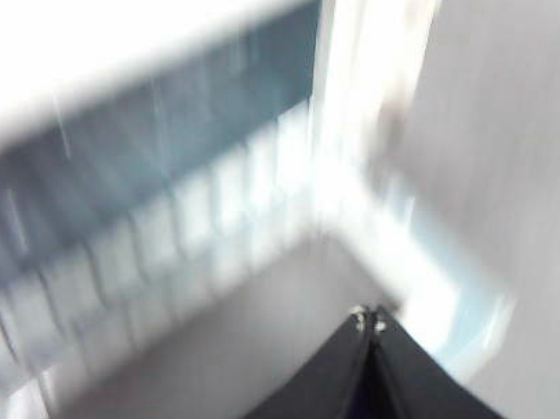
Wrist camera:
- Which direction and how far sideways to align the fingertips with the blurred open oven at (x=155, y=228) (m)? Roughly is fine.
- 0.12 m left
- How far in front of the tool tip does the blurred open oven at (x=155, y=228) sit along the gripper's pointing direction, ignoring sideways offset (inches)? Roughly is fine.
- approx. 8 in
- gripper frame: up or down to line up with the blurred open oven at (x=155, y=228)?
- down
